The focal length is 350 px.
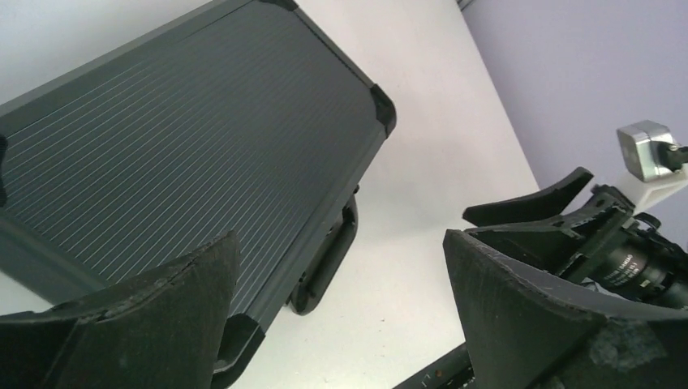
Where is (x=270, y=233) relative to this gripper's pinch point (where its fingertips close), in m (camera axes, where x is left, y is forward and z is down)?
(0.059, 0.132, 0.013)

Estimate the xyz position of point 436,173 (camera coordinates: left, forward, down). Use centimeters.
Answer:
(-14.4, 55.7, -3.7)

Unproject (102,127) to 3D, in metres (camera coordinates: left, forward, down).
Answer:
(0.173, 0.246, -0.049)

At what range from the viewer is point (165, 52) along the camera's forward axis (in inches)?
11.57

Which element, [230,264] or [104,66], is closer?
[230,264]

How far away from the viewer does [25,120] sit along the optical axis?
0.730 ft

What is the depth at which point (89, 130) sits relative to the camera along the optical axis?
0.791 ft

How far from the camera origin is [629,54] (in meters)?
0.65

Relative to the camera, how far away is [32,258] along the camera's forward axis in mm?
196

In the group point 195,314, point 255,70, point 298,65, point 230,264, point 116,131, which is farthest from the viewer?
point 298,65

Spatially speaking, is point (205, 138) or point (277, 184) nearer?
point (205, 138)

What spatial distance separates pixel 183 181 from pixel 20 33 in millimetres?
203

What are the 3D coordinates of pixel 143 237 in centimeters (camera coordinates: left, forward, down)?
(13.7, 23.4, 2.8)

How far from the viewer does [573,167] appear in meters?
0.74

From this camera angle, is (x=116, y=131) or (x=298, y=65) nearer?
(x=116, y=131)

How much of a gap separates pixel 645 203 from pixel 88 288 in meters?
0.39

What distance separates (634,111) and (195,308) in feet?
2.73

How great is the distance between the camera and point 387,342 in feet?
1.30

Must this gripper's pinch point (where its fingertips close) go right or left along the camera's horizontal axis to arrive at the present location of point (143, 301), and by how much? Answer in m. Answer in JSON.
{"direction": "left", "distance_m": 0.044}

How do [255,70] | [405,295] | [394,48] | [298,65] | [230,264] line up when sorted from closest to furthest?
[230,264], [255,70], [298,65], [405,295], [394,48]

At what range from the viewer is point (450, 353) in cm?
44.3

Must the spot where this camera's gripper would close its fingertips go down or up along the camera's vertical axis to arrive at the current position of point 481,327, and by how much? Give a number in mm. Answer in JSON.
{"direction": "down", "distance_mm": 24}

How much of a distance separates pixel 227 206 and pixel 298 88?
0.509 feet

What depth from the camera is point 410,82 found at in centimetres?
60.8

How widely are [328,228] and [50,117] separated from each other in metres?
0.22

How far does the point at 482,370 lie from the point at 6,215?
0.848ft

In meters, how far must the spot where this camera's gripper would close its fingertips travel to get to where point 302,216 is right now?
0.16
